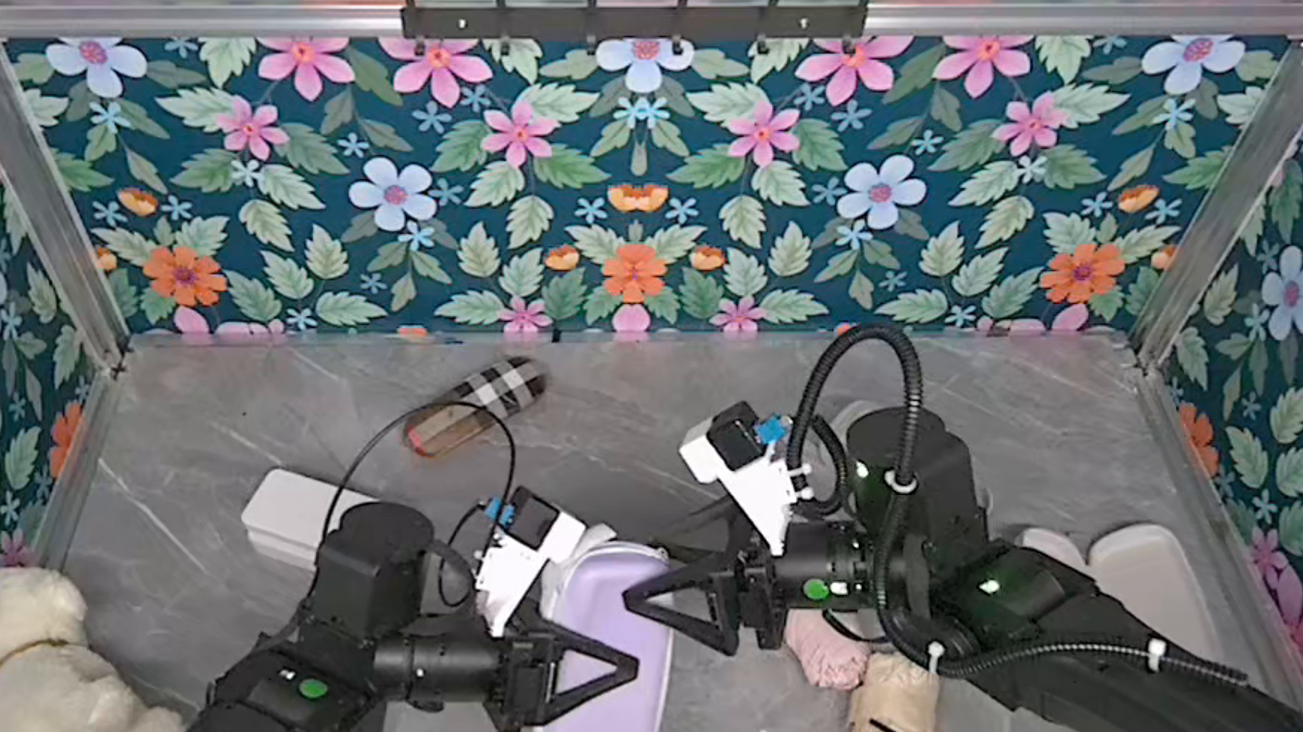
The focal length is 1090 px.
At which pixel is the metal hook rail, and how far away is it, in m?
(498, 23), 0.936 m
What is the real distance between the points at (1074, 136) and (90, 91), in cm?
94.6
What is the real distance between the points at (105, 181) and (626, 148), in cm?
53.0
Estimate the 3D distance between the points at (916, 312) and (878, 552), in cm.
64.7
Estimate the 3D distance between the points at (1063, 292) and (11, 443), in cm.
112.9
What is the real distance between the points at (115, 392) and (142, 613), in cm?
32.7
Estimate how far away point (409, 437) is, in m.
1.122
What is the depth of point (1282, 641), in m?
1.038
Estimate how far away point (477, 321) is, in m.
1.247
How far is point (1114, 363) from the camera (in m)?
1.222
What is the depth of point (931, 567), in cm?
63.0
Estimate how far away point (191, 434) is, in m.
1.148
